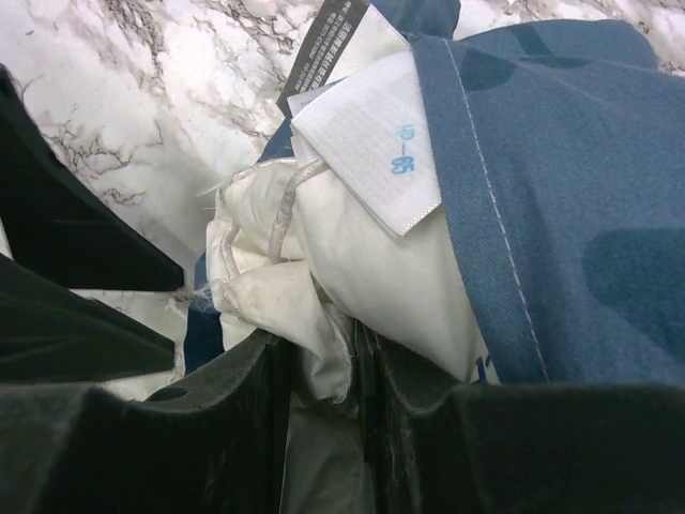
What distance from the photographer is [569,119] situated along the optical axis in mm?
87

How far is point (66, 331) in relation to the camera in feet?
0.50

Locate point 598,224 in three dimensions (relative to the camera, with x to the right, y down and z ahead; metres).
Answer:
(0.048, -0.006, 0.078)

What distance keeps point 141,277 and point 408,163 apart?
169mm

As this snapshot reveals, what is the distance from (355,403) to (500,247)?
66 mm

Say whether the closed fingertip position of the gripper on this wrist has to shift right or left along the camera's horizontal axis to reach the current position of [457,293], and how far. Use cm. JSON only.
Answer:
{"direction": "right", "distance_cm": 3.1}

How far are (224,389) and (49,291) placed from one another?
0.11 meters

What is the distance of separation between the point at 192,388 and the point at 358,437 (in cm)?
6.5

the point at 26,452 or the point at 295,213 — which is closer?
the point at 26,452

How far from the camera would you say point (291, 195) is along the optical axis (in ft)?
0.35

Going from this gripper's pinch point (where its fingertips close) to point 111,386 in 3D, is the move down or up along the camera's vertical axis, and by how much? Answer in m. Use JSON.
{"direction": "down", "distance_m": 0.067}

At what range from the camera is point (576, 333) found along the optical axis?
0.252ft

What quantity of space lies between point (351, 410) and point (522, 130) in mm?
88

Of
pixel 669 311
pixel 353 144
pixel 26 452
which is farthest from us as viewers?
pixel 353 144

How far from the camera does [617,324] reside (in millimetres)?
75

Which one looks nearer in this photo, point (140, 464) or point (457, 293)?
point (140, 464)

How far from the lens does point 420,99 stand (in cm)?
9.8

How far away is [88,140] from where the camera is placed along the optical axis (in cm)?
28.6

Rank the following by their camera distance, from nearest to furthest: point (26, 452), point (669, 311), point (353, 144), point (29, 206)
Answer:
point (26, 452) < point (669, 311) < point (353, 144) < point (29, 206)

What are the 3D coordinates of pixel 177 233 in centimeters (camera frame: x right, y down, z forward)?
(-11.1, -1.6, 27.8)

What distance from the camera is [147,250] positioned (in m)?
0.20

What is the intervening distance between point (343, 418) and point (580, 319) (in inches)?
2.96

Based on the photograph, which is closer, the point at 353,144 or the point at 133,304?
the point at 353,144

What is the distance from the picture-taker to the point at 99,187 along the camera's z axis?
28.4 cm

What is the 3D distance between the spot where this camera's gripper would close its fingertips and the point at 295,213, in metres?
0.05

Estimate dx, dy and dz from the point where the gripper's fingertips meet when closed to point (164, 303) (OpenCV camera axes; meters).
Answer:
(-0.112, 0.011, 0.128)

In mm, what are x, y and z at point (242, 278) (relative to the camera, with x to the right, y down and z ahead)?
(-29, 6, 119)
